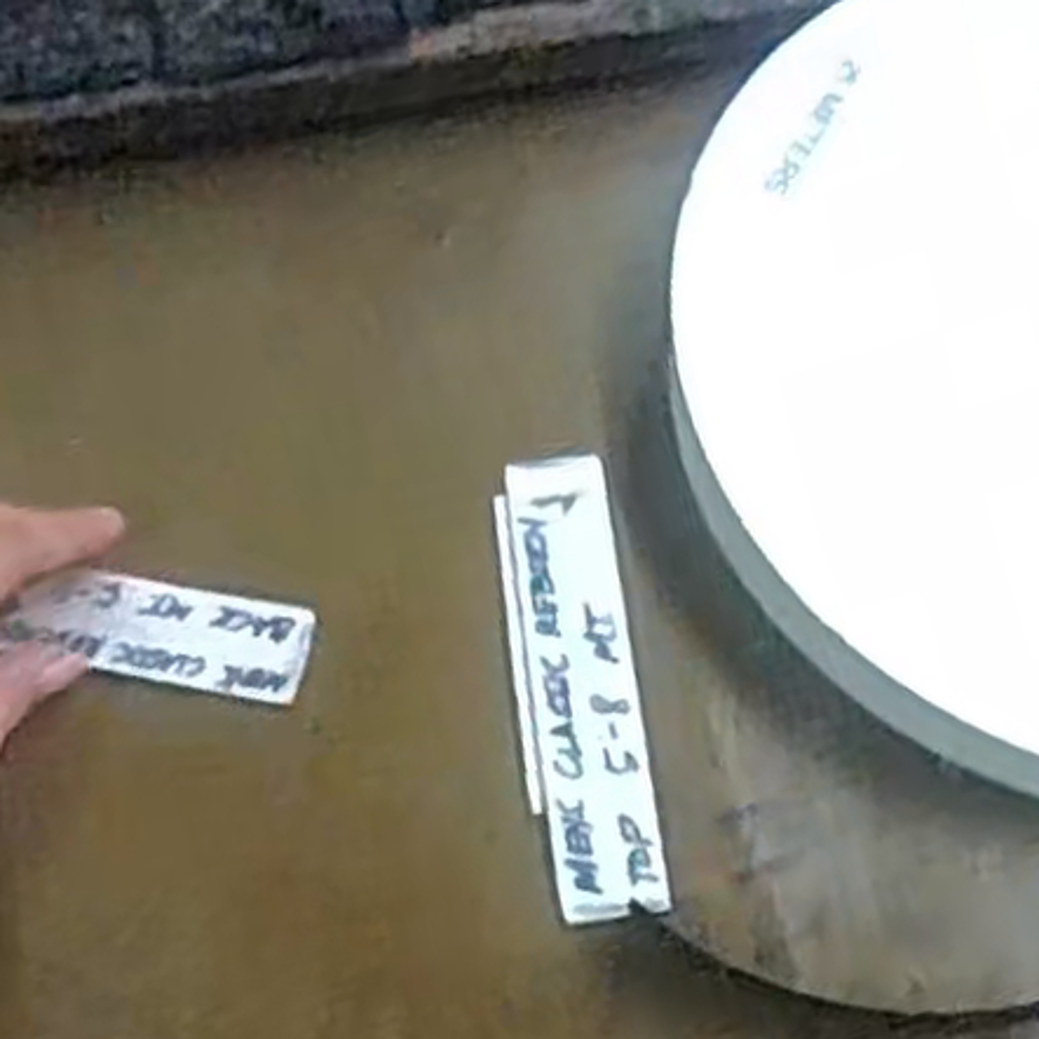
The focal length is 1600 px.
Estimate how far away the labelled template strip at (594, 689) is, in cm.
39.7
